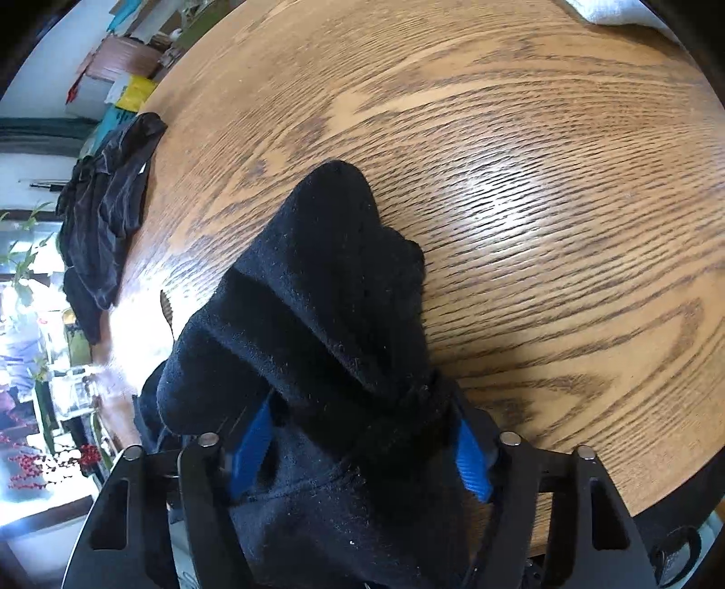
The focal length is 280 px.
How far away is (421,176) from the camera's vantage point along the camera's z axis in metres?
0.116

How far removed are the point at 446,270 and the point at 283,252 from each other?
0.067 metres

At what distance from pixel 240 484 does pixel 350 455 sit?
0.127 feet

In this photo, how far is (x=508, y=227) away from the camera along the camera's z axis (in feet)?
0.337

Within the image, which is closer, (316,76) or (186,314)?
(316,76)

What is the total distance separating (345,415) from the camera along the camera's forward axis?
0.093 metres

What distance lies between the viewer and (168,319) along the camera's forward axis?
206 millimetres

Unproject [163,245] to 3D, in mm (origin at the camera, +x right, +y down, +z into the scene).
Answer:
(-180, -59, 207)

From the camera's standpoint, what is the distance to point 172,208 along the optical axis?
20.0 centimetres

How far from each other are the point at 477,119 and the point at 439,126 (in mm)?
20

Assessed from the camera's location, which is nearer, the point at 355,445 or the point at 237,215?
the point at 355,445

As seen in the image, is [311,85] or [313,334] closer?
[313,334]

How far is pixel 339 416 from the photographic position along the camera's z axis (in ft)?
0.305

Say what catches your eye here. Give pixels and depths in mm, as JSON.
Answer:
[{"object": "round oak table", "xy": [520, 135], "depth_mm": 95}, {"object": "thick black fleece garment", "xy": [326, 308], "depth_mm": 94}]

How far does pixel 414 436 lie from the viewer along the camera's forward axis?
0.297ft

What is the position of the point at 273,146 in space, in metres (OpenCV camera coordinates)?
(-0.055, -0.103, 0.150)

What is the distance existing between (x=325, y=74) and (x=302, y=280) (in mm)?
147

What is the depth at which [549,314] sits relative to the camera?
0.098 m
